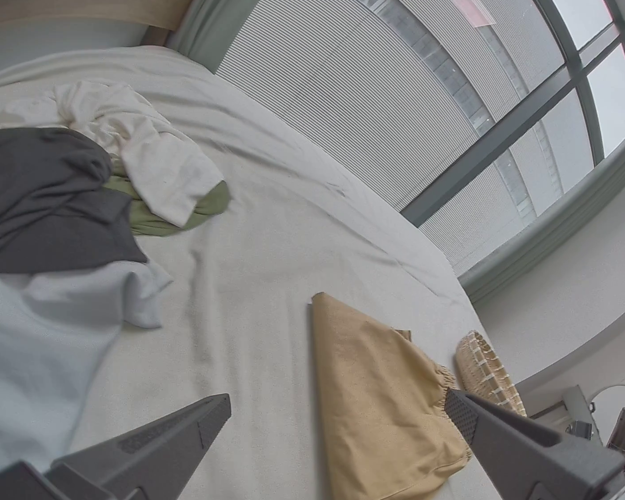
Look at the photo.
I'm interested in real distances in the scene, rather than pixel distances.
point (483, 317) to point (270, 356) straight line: 1.973 metres
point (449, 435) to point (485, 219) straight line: 1.582 metres
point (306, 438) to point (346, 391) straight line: 0.060 metres
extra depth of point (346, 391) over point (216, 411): 0.114 metres
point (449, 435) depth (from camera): 0.210 metres
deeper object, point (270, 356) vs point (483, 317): Point (483, 317)
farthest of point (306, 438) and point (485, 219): Point (485, 219)
